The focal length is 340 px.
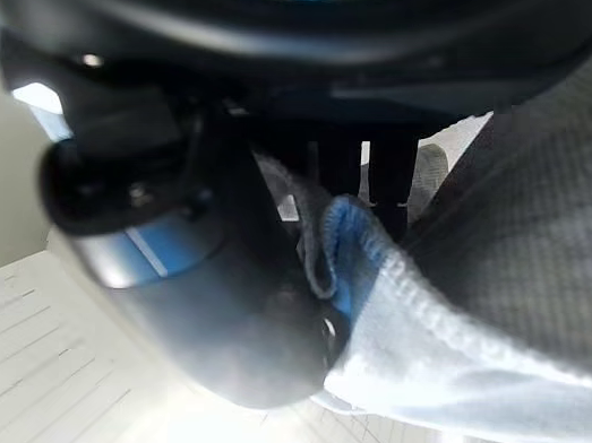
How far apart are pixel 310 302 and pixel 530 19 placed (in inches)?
2.90

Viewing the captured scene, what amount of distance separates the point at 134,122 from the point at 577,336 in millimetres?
97

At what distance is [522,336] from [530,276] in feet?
0.047

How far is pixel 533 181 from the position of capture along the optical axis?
8.4 centimetres

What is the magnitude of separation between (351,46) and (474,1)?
23 millimetres

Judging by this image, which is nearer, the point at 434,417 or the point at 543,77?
the point at 543,77

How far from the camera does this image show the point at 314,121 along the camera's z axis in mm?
87

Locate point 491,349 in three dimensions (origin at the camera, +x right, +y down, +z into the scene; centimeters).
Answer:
(4.4, 2.9, 7.3)

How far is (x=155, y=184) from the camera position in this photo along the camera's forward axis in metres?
0.062

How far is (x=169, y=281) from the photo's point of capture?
66 mm

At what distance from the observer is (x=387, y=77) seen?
0.067 meters

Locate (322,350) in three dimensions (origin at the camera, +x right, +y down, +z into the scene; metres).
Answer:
(0.007, 0.035, 0.090)

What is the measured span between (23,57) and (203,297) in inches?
1.95

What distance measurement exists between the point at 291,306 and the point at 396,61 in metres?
0.057

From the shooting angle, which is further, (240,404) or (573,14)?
(240,404)

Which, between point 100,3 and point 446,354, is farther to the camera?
point 446,354

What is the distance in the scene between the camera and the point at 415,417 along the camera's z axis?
0.094 metres

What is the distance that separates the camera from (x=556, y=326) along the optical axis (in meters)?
0.069

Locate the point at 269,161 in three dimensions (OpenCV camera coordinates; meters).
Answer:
(-0.007, -0.016, 0.090)

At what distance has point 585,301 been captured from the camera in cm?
6.9

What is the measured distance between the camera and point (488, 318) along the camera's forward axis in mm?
78
